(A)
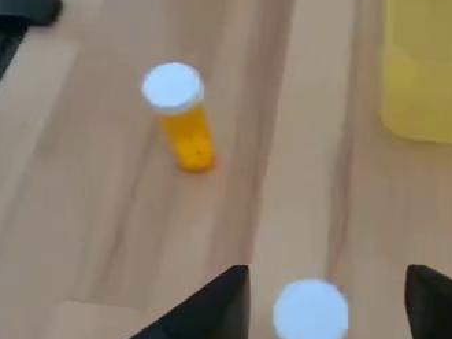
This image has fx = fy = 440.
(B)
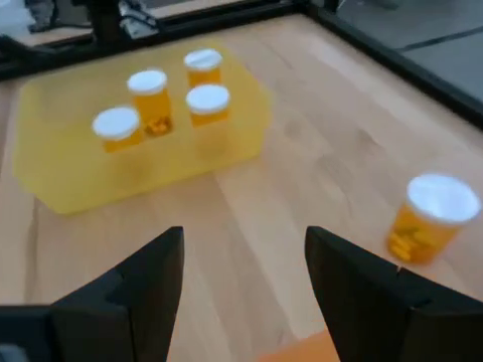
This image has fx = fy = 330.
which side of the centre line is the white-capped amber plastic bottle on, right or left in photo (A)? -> right
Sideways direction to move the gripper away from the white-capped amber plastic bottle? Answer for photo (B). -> right
